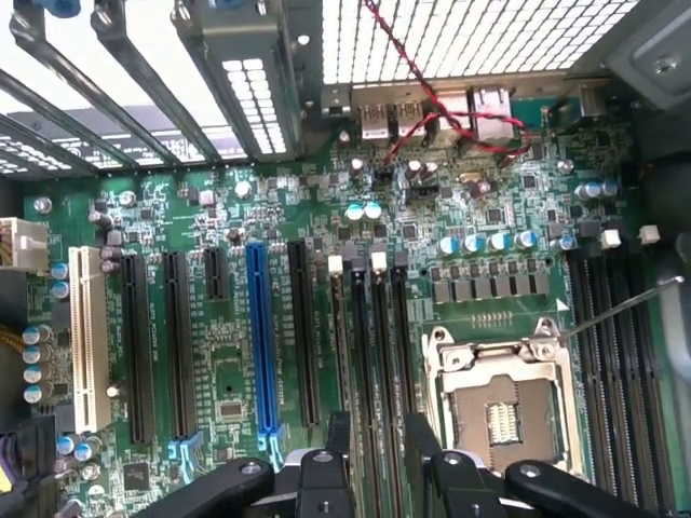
pixel column 83, row 52 distance to camera ... 11.8 cm
deeper object, pixel column 486, row 411 vs pixel column 567, row 35 ... Pixel column 486, row 411
depth at pixel column 431, row 474 ... 9.6 cm
pixel column 479, row 313 z-depth ... 21.8 cm
which nearer pixel column 175, row 123 or pixel column 366, row 131 ... Pixel column 175, row 123
est. distance pixel column 83, row 52 to pixel column 479, row 313 ... 19.4 cm
